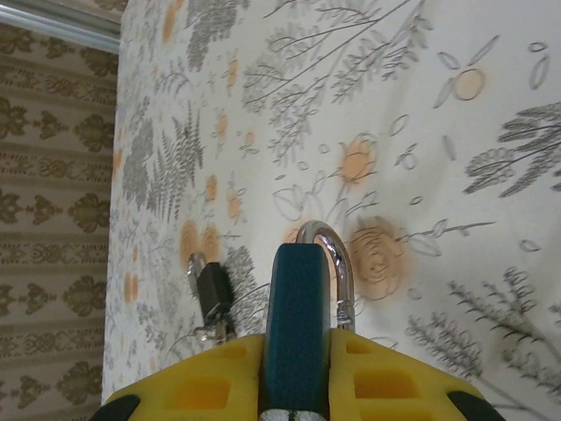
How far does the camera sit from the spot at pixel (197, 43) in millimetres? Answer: 302 millimetres.
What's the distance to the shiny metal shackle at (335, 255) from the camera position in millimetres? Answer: 137 millimetres.
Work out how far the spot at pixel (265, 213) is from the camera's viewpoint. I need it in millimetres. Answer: 198 millimetres.
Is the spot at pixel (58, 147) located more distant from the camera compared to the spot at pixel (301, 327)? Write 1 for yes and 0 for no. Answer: 1
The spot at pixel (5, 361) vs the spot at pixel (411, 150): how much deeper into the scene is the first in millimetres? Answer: 445 millimetres.
